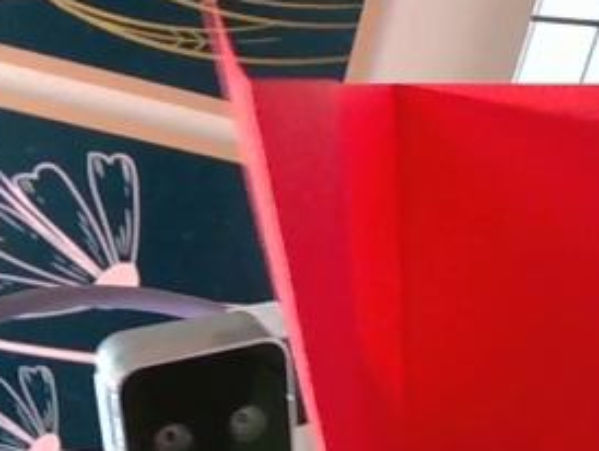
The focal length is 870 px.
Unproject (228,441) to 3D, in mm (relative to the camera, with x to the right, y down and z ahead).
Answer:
(-16, 49, 194)

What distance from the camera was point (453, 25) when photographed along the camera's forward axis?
0.653m

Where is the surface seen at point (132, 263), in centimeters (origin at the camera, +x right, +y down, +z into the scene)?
(-12.7, 3.0, 66.8)

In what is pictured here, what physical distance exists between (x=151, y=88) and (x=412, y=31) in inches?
7.70

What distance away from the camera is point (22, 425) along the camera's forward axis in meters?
0.687

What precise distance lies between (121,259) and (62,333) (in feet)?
0.246

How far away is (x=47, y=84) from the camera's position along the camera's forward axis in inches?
25.10

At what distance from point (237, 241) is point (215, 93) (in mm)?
112

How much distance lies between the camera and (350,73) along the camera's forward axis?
655 millimetres

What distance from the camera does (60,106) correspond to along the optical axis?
64.1cm

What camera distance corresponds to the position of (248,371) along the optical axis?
0.631 ft

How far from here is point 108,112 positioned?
2.116 ft

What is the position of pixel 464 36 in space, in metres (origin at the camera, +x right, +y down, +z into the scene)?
(0.124, -0.140, 0.654)

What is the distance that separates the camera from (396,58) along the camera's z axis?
655 mm

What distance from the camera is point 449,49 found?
0.655 metres
